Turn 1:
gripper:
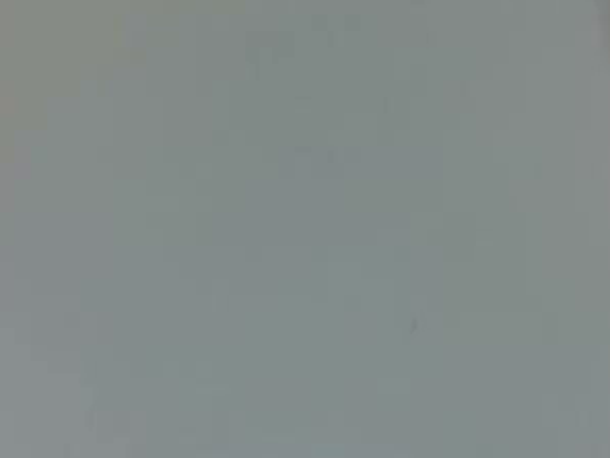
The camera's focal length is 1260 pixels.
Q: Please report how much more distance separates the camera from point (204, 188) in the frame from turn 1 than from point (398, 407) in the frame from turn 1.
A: ~10.4 cm
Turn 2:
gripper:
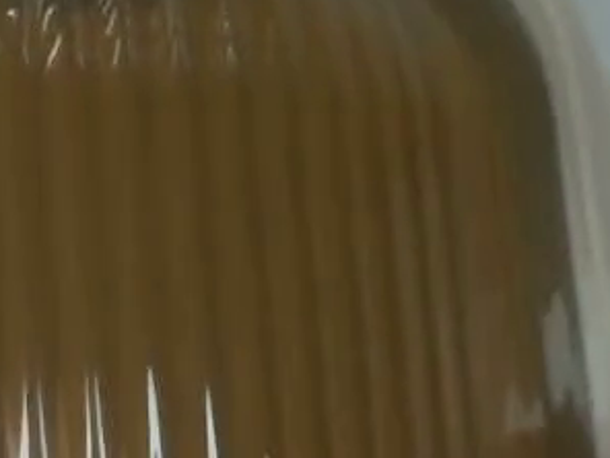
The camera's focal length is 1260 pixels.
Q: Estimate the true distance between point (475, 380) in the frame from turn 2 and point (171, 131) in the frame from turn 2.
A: ~7.1 cm
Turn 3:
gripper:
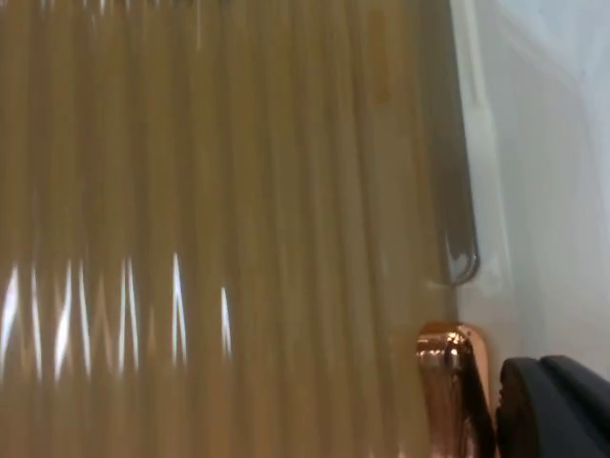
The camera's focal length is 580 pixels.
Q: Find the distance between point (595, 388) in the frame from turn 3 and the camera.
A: ~10.1 cm
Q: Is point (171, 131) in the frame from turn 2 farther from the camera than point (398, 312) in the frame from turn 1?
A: nope
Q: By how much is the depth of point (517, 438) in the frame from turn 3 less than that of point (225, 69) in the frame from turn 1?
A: 53.3 cm
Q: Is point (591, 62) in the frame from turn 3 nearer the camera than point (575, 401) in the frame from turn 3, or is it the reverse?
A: point (575, 401) in the frame from turn 3
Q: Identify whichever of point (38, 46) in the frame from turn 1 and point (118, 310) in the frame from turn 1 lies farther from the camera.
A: point (38, 46) in the frame from turn 1
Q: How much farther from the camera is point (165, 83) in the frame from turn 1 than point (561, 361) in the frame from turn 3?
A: 52.1 cm
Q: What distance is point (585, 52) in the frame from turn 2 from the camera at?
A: ~37.4 cm
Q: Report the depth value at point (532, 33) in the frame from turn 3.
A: ~25.2 cm
